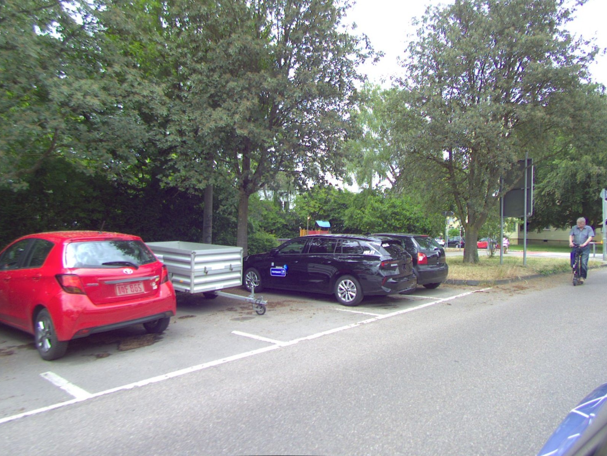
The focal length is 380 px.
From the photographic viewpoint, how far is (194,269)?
677cm

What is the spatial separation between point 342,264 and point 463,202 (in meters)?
8.77

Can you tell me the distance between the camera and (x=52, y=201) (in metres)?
12.5

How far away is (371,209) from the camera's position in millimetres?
24067

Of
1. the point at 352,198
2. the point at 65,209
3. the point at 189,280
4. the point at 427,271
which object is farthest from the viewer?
the point at 352,198

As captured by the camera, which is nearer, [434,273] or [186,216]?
[434,273]

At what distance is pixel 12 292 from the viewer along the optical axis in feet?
16.1

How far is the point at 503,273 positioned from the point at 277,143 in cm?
752

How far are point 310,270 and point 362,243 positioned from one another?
1.41 m

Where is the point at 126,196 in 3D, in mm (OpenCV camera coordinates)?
(-6652, -1154, 13817)

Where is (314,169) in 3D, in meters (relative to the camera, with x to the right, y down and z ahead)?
(0.37, -1.93, 13.04)

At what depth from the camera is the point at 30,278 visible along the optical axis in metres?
4.68

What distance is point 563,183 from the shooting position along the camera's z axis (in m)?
40.7

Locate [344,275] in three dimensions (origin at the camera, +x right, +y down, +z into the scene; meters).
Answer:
(0.84, 0.95, 7.86)

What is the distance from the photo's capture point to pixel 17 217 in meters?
11.6

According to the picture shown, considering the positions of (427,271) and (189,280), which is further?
(427,271)

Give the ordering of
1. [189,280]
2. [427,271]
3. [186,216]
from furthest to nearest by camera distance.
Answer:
[186,216], [427,271], [189,280]

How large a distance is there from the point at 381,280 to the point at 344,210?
27.2 m

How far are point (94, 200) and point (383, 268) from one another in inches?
418

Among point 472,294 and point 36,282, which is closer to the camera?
point 36,282

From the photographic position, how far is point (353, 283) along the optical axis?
7.78 m

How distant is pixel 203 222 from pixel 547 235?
194 feet

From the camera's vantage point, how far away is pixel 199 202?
53.1 ft
